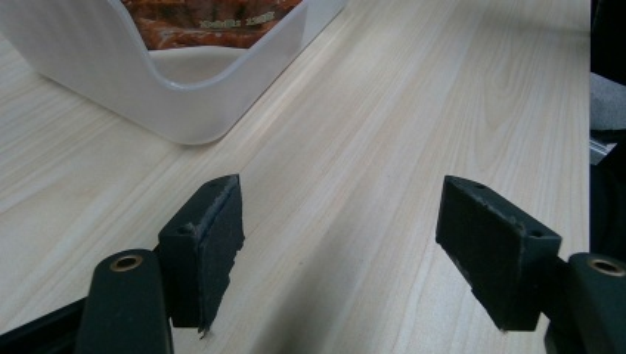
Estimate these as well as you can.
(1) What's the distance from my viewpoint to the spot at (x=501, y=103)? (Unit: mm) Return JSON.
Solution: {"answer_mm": 238}
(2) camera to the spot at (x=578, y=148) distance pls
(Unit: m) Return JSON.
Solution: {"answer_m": 0.225}
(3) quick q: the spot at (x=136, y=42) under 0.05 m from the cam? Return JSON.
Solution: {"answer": false}
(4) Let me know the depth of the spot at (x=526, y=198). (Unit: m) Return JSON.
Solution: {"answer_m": 0.193}
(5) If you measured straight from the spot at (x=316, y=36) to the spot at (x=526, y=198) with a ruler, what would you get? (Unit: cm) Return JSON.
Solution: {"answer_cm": 18.4}
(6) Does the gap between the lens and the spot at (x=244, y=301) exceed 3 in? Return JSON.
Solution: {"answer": true}
